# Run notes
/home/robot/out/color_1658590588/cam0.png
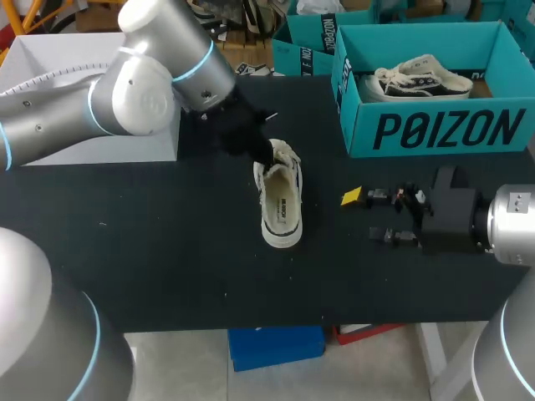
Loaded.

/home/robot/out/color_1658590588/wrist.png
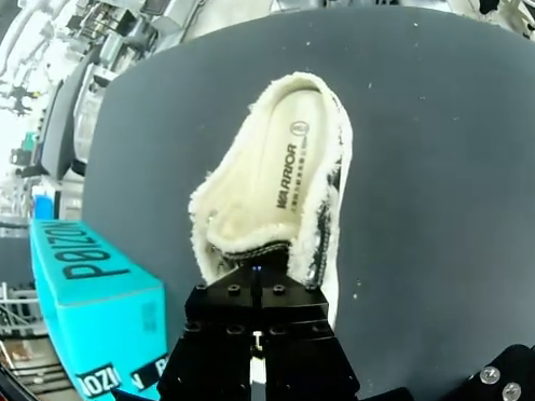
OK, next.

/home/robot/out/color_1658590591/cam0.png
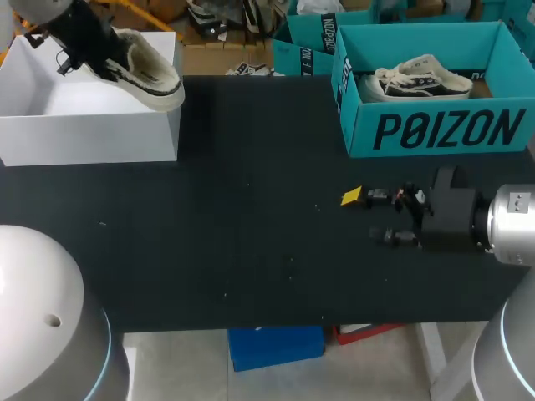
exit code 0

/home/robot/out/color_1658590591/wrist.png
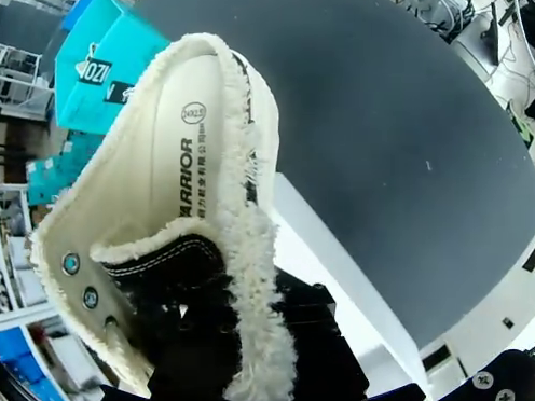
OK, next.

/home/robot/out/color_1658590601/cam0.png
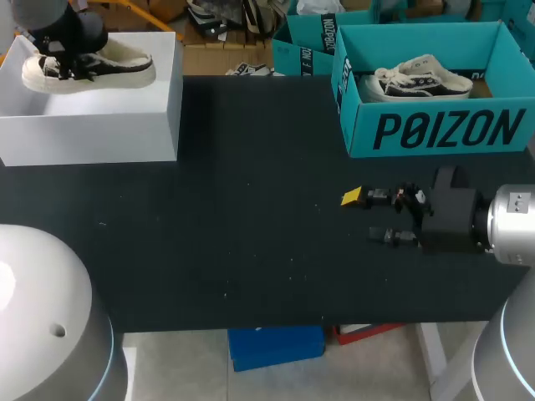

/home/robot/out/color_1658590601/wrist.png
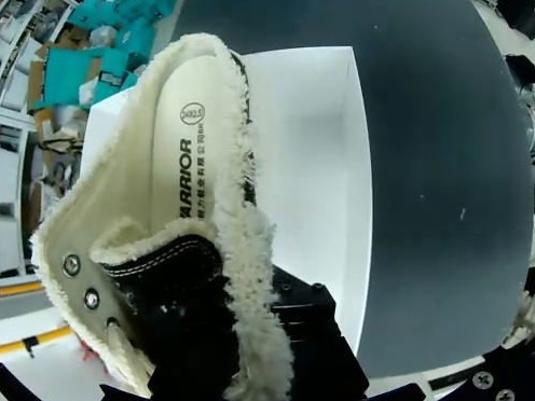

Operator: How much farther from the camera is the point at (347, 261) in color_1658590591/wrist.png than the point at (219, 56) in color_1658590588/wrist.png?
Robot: 4.9 centimetres
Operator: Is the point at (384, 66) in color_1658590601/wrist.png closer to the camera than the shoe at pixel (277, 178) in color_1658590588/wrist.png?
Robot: nope
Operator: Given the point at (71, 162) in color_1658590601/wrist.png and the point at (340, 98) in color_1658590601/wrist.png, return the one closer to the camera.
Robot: the point at (340, 98) in color_1658590601/wrist.png
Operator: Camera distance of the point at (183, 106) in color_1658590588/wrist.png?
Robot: 27.8 centimetres
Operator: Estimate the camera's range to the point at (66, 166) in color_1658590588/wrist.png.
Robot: 78.6 centimetres
